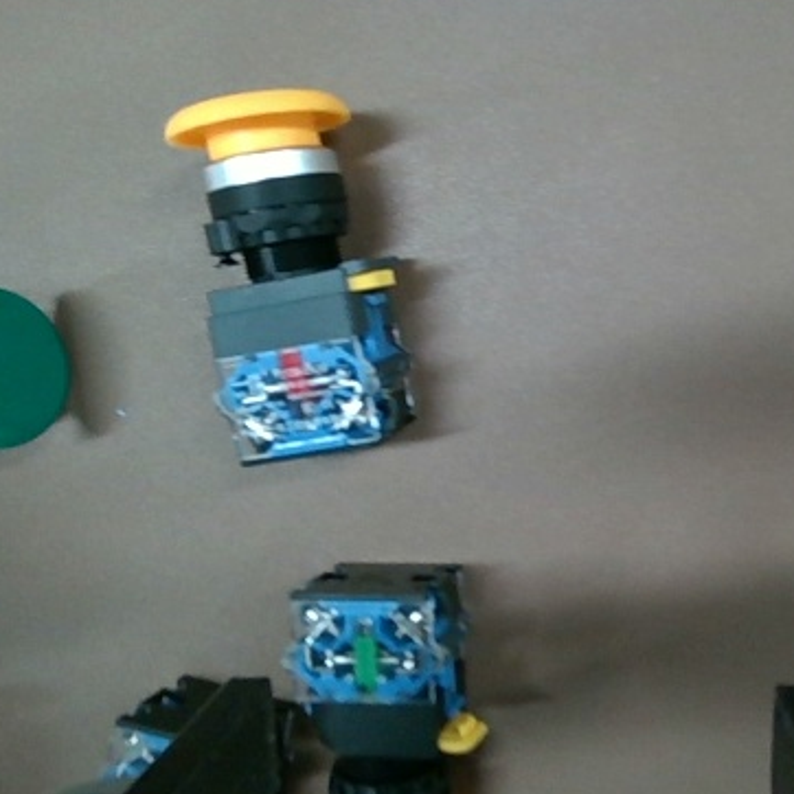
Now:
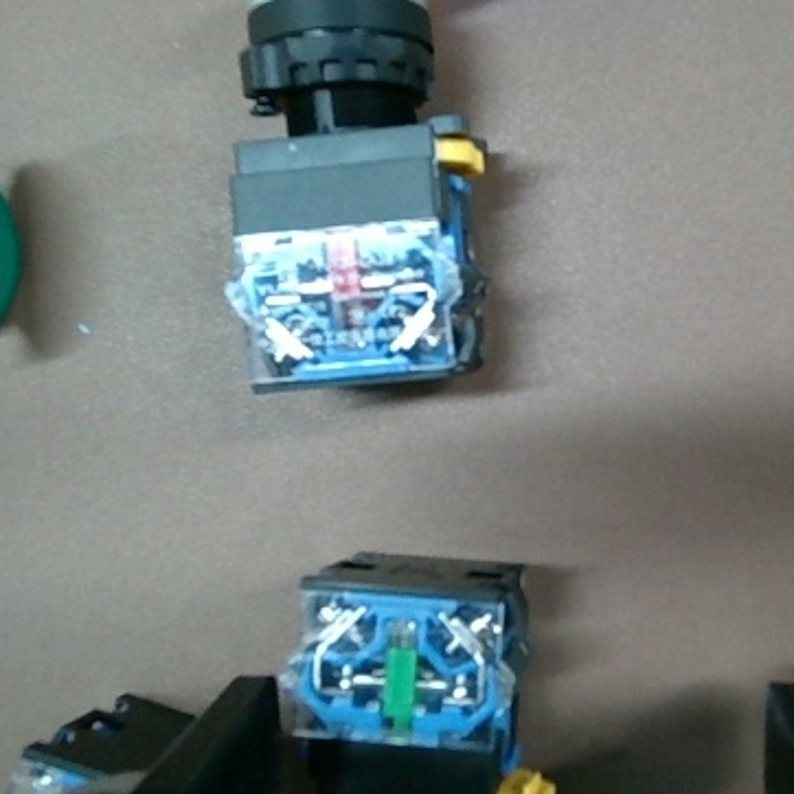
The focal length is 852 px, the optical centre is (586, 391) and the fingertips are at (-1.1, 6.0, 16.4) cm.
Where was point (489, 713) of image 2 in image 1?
[428, 679]
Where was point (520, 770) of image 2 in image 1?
[461, 713]
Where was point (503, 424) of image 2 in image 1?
[436, 461]
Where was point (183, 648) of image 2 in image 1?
[221, 639]
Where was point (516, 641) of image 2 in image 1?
[454, 622]
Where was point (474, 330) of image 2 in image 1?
[397, 404]
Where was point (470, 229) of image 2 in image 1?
[393, 322]
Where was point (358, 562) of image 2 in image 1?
[337, 573]
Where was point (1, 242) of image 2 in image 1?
[54, 357]
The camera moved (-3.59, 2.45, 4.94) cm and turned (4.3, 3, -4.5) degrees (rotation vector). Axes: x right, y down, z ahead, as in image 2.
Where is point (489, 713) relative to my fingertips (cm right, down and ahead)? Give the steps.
In image 1: (428, 679)
Lens distortion: small
With the camera's turn undone = (428, 679) rotated by (-4.3, -3, 4.5) degrees = (350, 740)
Disparity in x = 350 − 489 = -139 px
Pixels from centre = 350 − 586 = -236 px
Depth = (focal length × move right − pixels from centre × move ahead) / disparity = (852 × (-3.59) − (-236) × 4.94) / (-139) = (-3058.68 − (-1165.84)) / (-139) = -1892.84 / (-139) = 13.6 cm
Right of the camera = (x − centre x) × depth / focal length = (489 − 586) × 13.6 / 852 = -1.5 cm
Down from the camera = (y − centre y) × depth / focal length = (713 − 391) × 13.6 / 852 = 5.1 cm
Offset = (right, down, depth) − fingertips = (-1.5, 5.1, 13.6) − (-1.1, 6.0, 16.4) = (-0.4, -0.9, -2.8) cm
Would closing now pinch that exact spot? maybe
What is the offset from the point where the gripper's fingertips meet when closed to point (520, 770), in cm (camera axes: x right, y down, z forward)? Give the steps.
In image 1: (461, 713)
Lens distortion: small
With the camera's turn undone = (461, 713) rotated by (-4.3, -3, 4.5) degrees = (382, 779)
Disparity in x = 382 − 520 = -138 px
Pixels from centre = 382 − 586 = -204 px
Depth = (focal length × move right − pixels from centre × move ahead) / disparity = (852 × (-3.59) − (-204) × 4.94) / (-138) = (-3058.68 − (-1007.76)) / (-138) = -2050.92 / (-138) = 14.9 cm
Right of the camera = (x − centre x) × depth / focal length = (520 − 586) × 14.9 / 852 = -1.2 cm
Down from the camera = (y − centre y) × depth / focal length = (770 − 391) × 14.9 / 852 = 6.6 cm
Offset = (right, down, depth) − fingertips = (-1.2, 6.6, 14.9) − (-1.1, 6.0, 16.4) = (-0.1, 0.6, -1.5) cm
Would closing now pinch that exact spot? yes
